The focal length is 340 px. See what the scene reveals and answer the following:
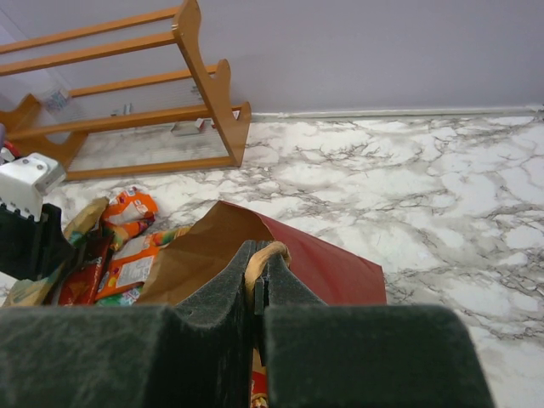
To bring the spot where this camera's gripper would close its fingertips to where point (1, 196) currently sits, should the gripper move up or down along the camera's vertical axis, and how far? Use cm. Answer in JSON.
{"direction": "up", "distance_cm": 2.9}

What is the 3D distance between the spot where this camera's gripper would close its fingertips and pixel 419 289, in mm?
414

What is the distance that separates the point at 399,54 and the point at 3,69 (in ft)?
2.31

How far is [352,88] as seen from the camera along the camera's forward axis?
709mm

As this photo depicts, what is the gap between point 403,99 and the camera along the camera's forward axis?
27.61 inches

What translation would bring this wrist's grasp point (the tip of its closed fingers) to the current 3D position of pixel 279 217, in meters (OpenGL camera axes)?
(0.017, -0.003, -0.466)

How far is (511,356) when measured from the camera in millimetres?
412

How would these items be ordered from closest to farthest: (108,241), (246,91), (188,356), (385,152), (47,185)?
(188,356) < (47,185) < (108,241) < (385,152) < (246,91)

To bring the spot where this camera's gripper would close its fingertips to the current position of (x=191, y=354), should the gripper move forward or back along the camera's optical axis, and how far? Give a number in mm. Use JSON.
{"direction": "back", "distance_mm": 110}

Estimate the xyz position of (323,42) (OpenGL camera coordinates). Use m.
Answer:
(0.096, 0.315, -0.641)

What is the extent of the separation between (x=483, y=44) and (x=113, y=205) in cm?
75.1

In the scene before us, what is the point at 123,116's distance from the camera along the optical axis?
2.113ft

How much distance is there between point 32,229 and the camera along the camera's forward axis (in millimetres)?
392

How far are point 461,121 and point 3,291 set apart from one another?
972 millimetres

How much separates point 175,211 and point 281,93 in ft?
1.16

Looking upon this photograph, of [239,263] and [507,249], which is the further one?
[507,249]

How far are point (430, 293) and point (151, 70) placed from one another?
28.69 inches

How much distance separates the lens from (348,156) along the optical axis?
26.19 inches

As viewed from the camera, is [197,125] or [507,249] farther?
[197,125]

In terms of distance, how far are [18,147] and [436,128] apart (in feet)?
2.89

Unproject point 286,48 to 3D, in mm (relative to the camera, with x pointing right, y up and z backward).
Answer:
(25, 315, -669)

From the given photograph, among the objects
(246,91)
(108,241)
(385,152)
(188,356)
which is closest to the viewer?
(188,356)

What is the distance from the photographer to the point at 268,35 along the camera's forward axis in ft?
2.15

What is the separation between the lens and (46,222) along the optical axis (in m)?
0.41

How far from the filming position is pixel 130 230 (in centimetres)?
62.7

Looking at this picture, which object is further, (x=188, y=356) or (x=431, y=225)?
(x=431, y=225)

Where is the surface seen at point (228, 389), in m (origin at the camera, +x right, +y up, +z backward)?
(-0.008, -0.034, -0.062)
